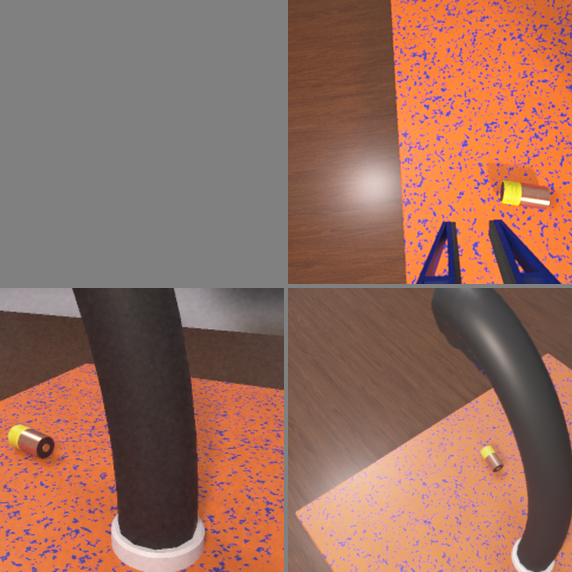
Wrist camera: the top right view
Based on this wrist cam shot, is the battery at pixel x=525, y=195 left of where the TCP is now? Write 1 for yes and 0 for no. 0
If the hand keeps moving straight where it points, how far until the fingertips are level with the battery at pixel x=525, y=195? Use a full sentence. For the fingertips to be even with the battery at pixel x=525, y=195, the arm must advance 7.5in.
